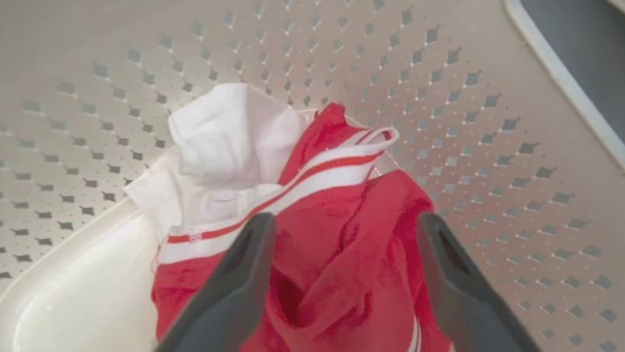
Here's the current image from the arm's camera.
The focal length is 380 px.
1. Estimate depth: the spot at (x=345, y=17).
17.1 centimeters
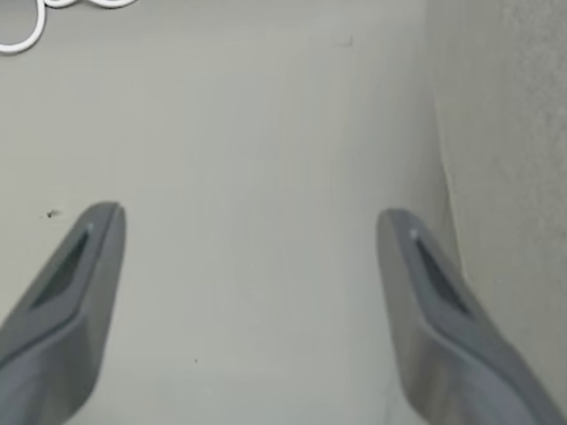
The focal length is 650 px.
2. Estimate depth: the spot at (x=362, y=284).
45.7 centimeters
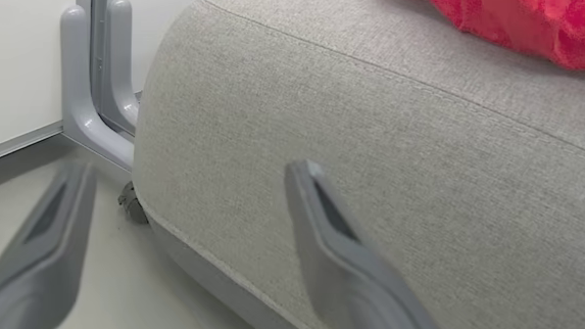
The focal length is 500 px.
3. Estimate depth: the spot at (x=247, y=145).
38.8 centimeters
